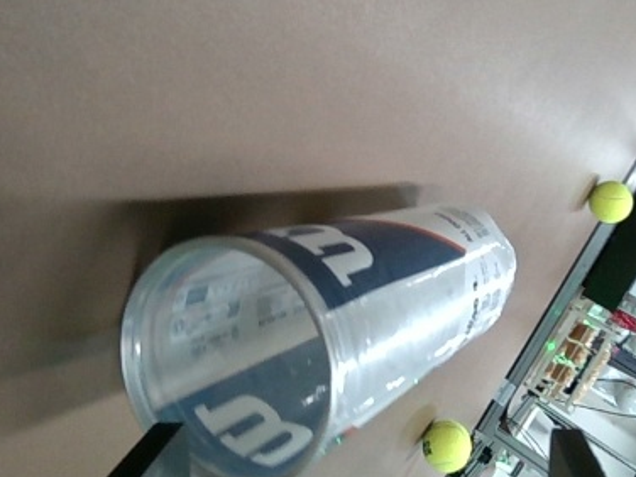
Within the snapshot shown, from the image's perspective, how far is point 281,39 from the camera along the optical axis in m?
0.196

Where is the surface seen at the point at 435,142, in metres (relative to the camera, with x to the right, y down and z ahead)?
(0.063, -0.051, 0.343)

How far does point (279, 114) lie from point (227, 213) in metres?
0.037

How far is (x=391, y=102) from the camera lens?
277 mm

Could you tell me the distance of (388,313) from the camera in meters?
0.208

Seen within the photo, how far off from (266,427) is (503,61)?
250 mm

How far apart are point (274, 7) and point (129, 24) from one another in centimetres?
4.9

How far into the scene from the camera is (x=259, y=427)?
0.680 feet

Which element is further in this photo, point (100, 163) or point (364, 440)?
point (364, 440)

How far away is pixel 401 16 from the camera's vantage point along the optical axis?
24.4 centimetres

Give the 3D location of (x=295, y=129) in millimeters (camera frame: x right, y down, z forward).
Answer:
(-7, -38, 229)

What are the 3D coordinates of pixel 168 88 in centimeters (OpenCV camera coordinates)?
(-3.7, -3.8, 17.2)

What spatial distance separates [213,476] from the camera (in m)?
0.196

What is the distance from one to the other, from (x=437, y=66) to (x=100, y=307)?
0.587 feet

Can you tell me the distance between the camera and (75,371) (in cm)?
20.5

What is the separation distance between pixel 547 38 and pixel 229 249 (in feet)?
0.981

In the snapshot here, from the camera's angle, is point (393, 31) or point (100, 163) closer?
point (100, 163)

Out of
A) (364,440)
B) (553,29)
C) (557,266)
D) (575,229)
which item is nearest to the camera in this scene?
(553,29)

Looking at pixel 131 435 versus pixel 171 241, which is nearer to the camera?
pixel 171 241

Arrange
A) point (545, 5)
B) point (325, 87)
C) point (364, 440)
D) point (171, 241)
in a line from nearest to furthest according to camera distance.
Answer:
point (171, 241) < point (325, 87) < point (545, 5) < point (364, 440)

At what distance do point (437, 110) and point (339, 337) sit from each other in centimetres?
17.4

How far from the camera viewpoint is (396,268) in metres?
0.222

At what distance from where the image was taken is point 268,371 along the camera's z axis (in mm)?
219
